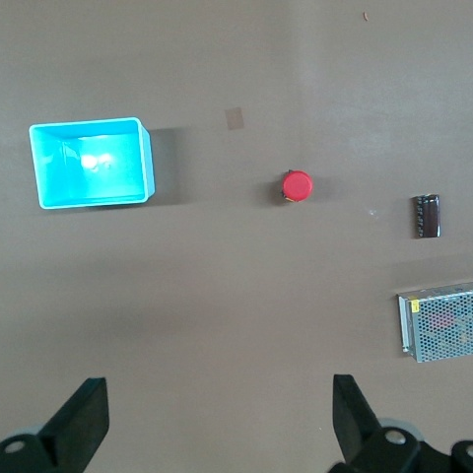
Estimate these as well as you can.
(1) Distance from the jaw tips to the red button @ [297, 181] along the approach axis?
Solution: 13.4 in.
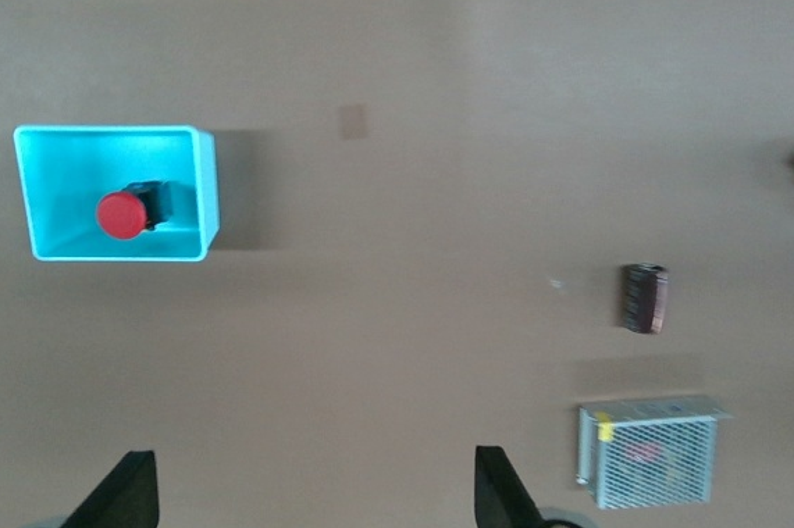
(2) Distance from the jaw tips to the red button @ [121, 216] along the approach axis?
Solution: 10.7 in.
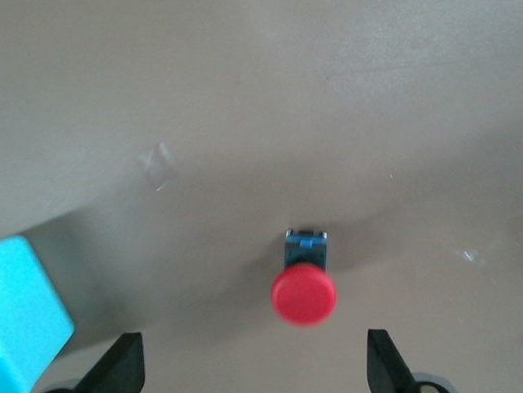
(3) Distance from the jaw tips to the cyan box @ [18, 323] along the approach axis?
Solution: 3.8 in.
